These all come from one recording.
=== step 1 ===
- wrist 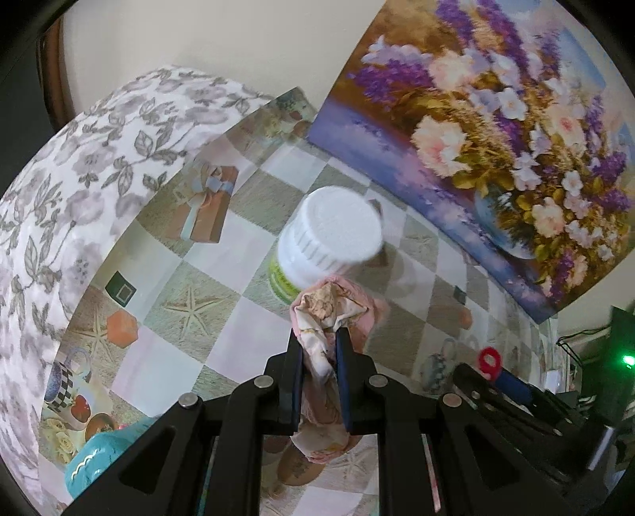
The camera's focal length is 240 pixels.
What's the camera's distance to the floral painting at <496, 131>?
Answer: about 192 millimetres
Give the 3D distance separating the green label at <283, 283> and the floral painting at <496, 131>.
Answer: about 295 millimetres
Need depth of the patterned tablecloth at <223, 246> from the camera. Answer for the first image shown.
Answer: about 205 millimetres
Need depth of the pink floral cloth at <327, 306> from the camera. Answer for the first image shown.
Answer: about 117 millimetres
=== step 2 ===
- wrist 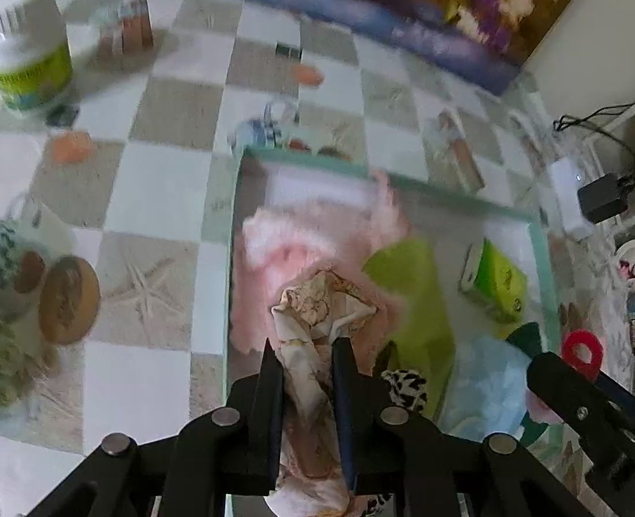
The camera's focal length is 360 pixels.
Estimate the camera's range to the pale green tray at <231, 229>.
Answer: about 187 millimetres
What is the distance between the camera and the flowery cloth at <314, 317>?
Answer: about 114 millimetres
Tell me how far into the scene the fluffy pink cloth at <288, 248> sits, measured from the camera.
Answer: about 189 millimetres
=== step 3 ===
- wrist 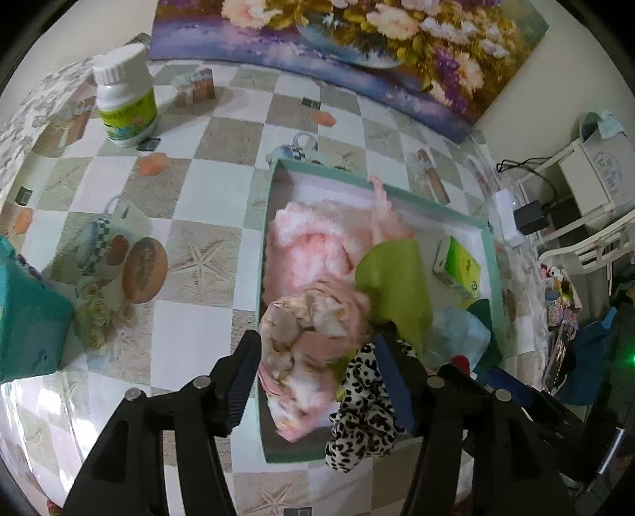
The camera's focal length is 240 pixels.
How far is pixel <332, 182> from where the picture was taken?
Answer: about 212 millimetres
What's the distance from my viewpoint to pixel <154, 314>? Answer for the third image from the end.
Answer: about 163 millimetres
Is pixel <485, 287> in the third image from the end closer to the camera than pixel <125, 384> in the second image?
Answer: no
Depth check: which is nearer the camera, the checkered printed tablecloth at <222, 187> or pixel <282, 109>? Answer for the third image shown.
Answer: the checkered printed tablecloth at <222, 187>
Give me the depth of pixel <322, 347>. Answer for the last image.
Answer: about 140 millimetres
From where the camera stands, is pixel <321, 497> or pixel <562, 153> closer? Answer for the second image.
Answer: pixel <321, 497>
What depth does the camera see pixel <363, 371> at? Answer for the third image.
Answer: about 135 millimetres
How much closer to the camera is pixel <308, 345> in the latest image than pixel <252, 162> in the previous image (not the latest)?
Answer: 75 millimetres
